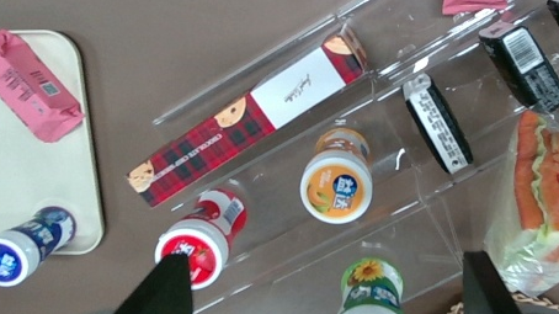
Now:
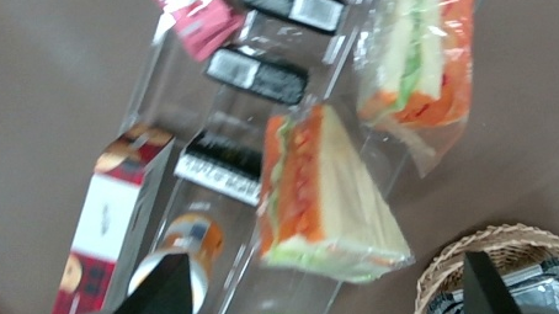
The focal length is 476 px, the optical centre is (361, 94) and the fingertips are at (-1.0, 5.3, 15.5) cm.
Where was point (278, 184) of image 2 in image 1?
[540, 175]
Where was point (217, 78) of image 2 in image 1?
[505, 48]
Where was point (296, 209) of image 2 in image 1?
out of view
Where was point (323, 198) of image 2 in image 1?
out of view
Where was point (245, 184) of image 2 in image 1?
[452, 145]
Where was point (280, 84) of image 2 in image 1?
[546, 88]
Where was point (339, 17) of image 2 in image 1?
out of view
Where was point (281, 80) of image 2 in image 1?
[549, 86]
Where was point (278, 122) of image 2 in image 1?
[535, 119]
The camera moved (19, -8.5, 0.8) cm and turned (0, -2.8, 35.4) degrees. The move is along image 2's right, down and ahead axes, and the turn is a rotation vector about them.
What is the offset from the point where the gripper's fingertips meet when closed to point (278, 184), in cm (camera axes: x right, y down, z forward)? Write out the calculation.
Match in image 1: (540, 175)
Lens distortion: small
With the camera's turn undone = (540, 175) rotated by (0, 2.8, -35.4) degrees = (580, 48)
Shift in x = 580 - 278 = 302 px
Pixels from centre = 580 - 361 = 219 px
Depth = (focal length * move right - pixels from centre * move ahead) / shift = (476 * 19 - 219 * 0.8) / 302 = (9044 - 175.2) / 302 = 8868.8 / 302 = 29.4 cm
Right of the camera = (x - centre x) * depth / focal length = (278 - 361) * 29.4 / 476 = -5.1 cm
Down from the camera = (y - centre y) * depth / focal length = (184 - 94) * 29.4 / 476 = 5.6 cm
Offset = (right, down, depth) - fingertips = (-5.1, 5.6, 29.4) - (-1.0, 5.3, 15.5) = (-4.1, 0.3, 13.9) cm
Would the fingertips close on that exact spot? no
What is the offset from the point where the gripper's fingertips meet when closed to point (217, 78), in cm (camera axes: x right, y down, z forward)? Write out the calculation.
Match in image 1: (505, 48)
Lens distortion: small
With the camera's turn undone = (505, 48) rotated by (0, 2.8, -35.4) degrees = (475, -36)
Shift in x = 475 - 217 = 258 px
Pixels from centre = 475 - 361 = 114 px
Depth = (focal length * move right - pixels from centre * move ahead) / shift = (476 * 19 - 114 * 0.8) / 258 = (9044 - 91.2) / 258 = 8952.8 / 258 = 34.7 cm
Right of the camera = (x - centre x) * depth / focal length = (217 - 361) * 34.7 / 476 = -10.5 cm
Down from the camera = (y - centre y) * depth / focal length = (78 - 94) * 34.7 / 476 = -1.2 cm
Offset = (right, down, depth) - fingertips = (-10.5, -1.2, 34.7) - (-1.0, 5.3, 15.5) = (-9.5, -6.5, 19.2) cm
Would the fingertips close on that exact spot? no
